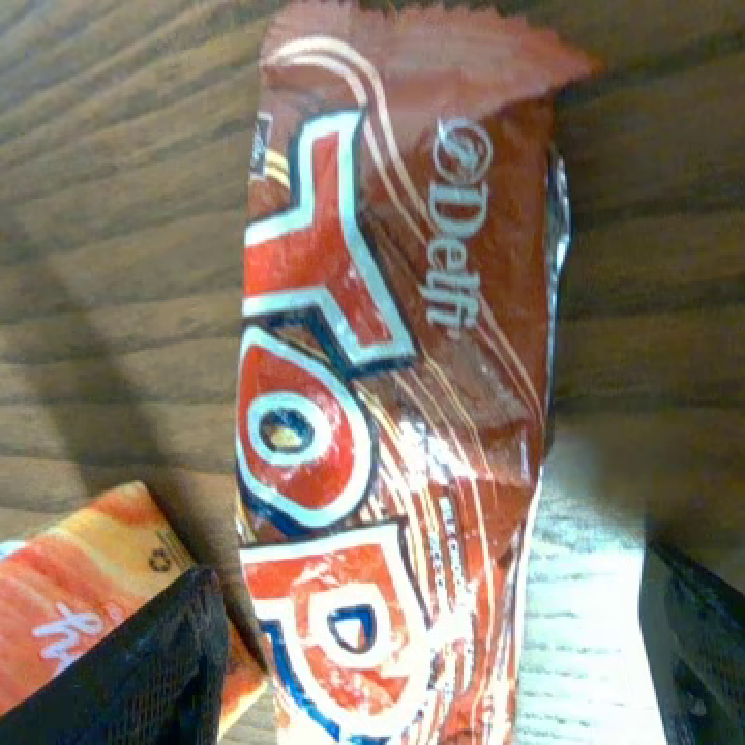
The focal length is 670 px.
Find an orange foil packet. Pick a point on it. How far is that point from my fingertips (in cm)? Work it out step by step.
Where the fingertips would meet: at (414, 616), depth ≈ 9.5 cm
Orange foil packet: at (406, 241), depth ≈ 7.9 cm
Ahead = object depth - fingertip depth = 7.9 - 9.5 = -1.6 cm
Right of the fingertips ≈ -0.1 cm
Down from the fingertips ≈ -5.0 cm
Total distance = √(ahead² + right² + down²) = √((-1.6)² + (-0.1)² + (-5.0)²) = 5.3 cm
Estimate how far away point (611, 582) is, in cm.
9.9
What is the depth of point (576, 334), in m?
0.091
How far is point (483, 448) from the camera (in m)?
0.086
